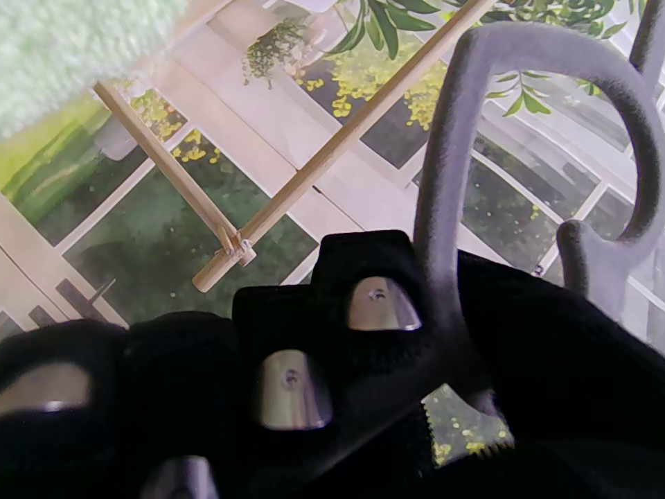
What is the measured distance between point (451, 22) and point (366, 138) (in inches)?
7.47

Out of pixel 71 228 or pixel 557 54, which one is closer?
pixel 557 54

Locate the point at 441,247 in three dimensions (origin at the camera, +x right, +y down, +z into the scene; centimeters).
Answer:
(2.8, 0.0, 10.5)

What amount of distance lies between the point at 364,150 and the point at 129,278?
309mm

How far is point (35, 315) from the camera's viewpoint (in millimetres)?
381

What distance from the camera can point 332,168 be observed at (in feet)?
1.470

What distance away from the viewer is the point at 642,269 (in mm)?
495

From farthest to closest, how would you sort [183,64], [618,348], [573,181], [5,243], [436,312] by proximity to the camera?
1. [573,181]
2. [183,64]
3. [5,243]
4. [436,312]
5. [618,348]

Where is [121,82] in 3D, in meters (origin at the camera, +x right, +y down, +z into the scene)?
(-0.255, -0.202, 0.432)

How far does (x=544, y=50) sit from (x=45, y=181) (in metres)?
0.484

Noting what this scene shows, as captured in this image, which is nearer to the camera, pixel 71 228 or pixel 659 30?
pixel 659 30

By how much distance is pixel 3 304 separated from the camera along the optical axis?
1.235 feet

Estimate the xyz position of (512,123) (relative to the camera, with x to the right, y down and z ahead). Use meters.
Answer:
(0.232, -0.164, 0.524)

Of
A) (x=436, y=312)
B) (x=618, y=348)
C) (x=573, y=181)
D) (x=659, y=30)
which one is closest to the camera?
(x=618, y=348)

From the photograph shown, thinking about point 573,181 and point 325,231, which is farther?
point 573,181

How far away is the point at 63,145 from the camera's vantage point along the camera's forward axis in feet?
1.342

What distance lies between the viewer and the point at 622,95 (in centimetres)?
13.2

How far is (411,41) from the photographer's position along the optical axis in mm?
513

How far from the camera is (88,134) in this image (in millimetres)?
415

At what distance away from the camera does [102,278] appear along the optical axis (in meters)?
0.395

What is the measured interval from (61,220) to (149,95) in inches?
7.07

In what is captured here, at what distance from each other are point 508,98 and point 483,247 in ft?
0.716

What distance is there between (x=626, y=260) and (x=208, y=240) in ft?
1.198
